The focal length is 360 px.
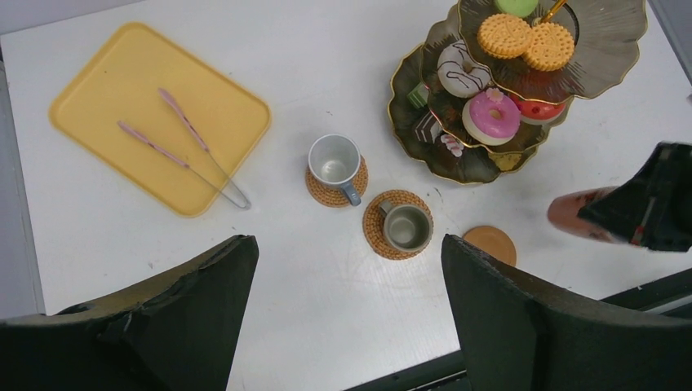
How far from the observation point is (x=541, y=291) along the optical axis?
86mm

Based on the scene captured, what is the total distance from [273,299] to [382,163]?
0.265 metres

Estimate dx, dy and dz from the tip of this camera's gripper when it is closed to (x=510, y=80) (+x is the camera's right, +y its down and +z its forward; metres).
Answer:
(0.148, -0.128, 0.173)

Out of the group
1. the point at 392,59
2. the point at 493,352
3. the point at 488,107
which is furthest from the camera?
the point at 392,59

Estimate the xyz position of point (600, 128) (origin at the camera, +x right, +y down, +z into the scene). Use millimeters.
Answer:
(416, -118, 584)

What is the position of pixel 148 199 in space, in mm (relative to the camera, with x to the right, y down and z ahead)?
(-312, 0, 541)

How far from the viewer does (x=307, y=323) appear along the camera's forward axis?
51.7cm

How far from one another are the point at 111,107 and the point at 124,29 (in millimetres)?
138

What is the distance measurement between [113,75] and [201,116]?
0.545ft

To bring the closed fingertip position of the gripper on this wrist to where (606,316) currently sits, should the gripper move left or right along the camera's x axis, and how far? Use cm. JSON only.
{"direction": "right", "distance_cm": 5.0}

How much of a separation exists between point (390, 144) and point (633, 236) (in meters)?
0.336

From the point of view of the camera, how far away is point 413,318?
1.714ft

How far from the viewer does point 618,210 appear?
14.43 inches

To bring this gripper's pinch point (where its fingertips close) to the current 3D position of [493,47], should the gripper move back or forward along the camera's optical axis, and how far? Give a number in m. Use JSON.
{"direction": "forward", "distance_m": 0.171}

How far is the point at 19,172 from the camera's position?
21.48 inches

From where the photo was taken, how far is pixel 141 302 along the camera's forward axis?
7.7cm

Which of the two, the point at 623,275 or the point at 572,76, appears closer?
the point at 572,76

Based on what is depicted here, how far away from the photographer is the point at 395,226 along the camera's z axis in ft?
1.748

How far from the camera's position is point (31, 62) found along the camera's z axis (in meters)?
0.575

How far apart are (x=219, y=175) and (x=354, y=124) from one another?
0.227 meters

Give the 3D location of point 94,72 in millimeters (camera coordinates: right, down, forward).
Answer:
(-421, -209, 574)

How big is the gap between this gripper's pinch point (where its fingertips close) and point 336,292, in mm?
396

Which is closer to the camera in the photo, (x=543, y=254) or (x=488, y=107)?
(x=488, y=107)

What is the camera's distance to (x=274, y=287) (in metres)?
0.524

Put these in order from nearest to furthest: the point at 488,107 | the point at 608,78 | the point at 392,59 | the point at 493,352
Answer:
the point at 493,352 < the point at 608,78 < the point at 488,107 < the point at 392,59

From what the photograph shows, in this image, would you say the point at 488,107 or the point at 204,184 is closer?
the point at 488,107

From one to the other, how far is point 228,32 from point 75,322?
2.097 feet
